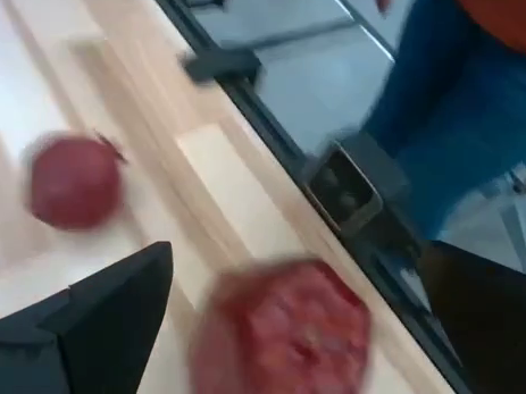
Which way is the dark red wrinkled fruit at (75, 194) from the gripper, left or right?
Left
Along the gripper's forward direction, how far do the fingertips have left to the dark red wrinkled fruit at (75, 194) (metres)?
0.062 metres
